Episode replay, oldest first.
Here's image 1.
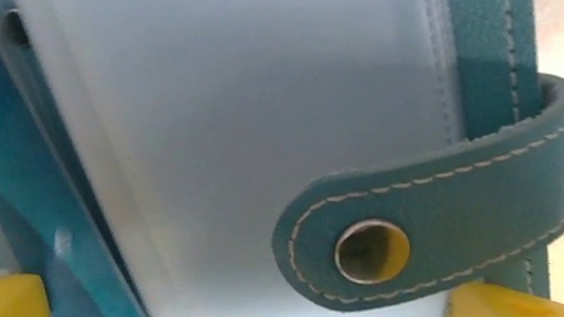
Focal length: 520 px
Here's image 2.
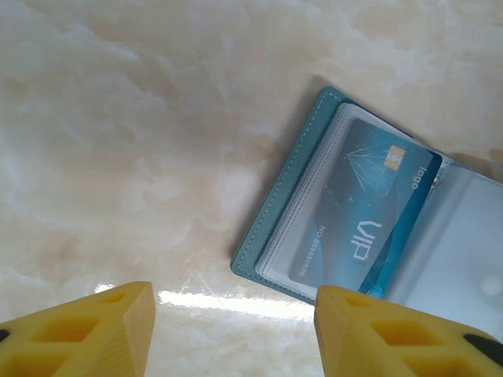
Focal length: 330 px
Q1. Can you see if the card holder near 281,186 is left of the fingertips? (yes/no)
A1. No

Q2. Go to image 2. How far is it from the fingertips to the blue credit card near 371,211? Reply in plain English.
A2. The blue credit card near 371,211 lies roughly 3.9 in from the fingertips.

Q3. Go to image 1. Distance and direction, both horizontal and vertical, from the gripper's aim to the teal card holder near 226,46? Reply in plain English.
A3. The gripper is lined up with the teal card holder near 226,46 once it moves 0.1 in to the left and 1.9 in up.

